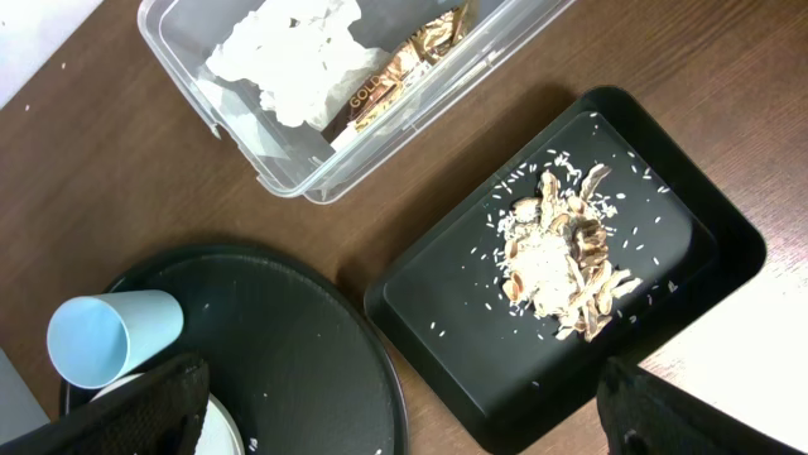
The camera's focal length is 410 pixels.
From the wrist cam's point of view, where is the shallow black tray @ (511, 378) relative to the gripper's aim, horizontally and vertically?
9.9 centimeters right; 20.7 centimeters down.
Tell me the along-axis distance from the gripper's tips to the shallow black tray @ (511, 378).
20.7 centimeters.
